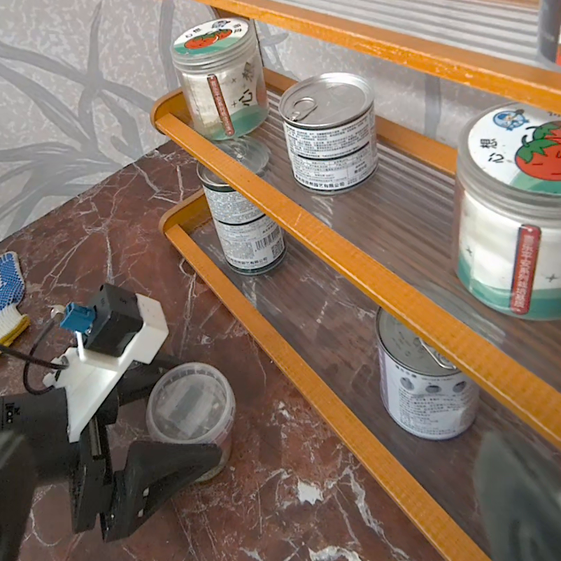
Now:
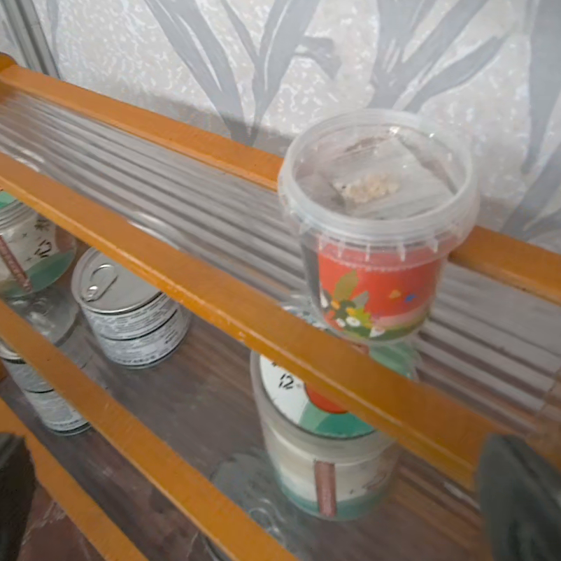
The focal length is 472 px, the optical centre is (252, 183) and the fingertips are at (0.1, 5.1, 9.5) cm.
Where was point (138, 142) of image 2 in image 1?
out of view
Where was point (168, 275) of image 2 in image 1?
[395, 43]
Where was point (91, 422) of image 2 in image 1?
[280, 244]
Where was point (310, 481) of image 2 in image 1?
[508, 259]
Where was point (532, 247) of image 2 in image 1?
out of view
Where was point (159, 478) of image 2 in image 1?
[348, 267]
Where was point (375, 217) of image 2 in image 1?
out of view
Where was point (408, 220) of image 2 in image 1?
out of view
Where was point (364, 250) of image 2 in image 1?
out of view
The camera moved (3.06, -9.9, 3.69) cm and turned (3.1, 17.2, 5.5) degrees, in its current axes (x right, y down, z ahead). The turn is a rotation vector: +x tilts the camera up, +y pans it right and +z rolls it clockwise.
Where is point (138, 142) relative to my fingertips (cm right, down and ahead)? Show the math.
In image 1: out of view, so can't triangulate
Estimated depth ~ 32.5 cm
Right of the camera ~ -7.8 cm
Down from the camera ~ -2.6 cm
From the fingertips = (right, down, depth) - fingertips = (-7.8, -2.6, 32.5) - (0.1, 5.1, 9.5) = (-7.9, -7.7, 23.0) cm
Would closing now pinch that exact spot? no
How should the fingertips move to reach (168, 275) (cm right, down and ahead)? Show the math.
In image 1: (395, 43)
Lens distortion: small, but non-square pixels can throw off triangulation
Estimated depth ~ 22.5 cm
Right of the camera ~ -4.0 cm
Down from the camera ~ 4.1 cm
From the fingertips = (right, down, depth) - fingertips = (-4.0, 4.1, 22.5) - (0.1, 5.1, 9.5) = (-4.1, -1.0, 13.0) cm
Would closing now pinch that exact spot? no
